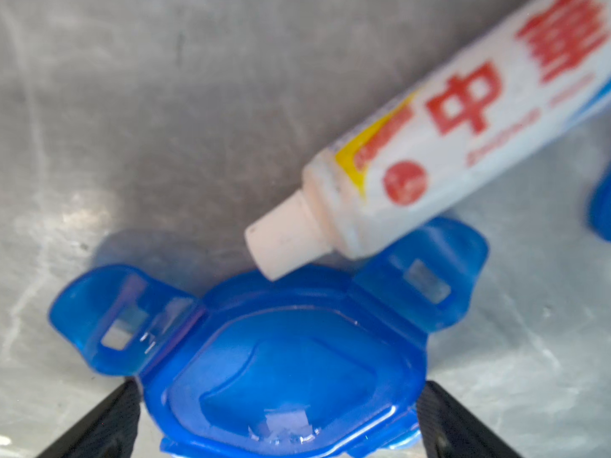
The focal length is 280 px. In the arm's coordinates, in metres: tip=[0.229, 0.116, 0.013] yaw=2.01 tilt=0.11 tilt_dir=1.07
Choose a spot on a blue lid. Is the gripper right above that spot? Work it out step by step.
Blue lid: at (279, 372)
Where the gripper would land: (279, 396)
Error right in the image ≈ -0.001 m
Error up in the image ≈ 0.019 m
Image right, in the arm's axes = (cos(yaw), sin(yaw)) = (cos(2.01), sin(2.01)) = (-0.425, 0.905)
Image up, in the arm's axes = (-sin(yaw), cos(yaw)) = (-0.905, -0.425)
Move = error right × image right + error up × image up = -0.001 × (-0.425, 0.905) + 0.019 × (-0.905, -0.425) = (-0.017, -0.009) m
Goal = tip + move = (0.229, 0.116) + (-0.017, -0.009) = (0.212, 0.107) m
Distance to move = √((-0.017)² + (-0.009)²) = 0.019 m
Lined up (within 0.02 m)? 0.019 < 0.02, so yes
